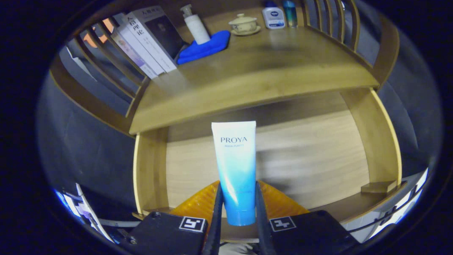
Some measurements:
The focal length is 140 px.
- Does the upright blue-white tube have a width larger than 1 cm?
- Yep.
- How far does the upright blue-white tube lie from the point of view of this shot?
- About 11.4 cm.
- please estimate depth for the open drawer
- About 24.1 cm.
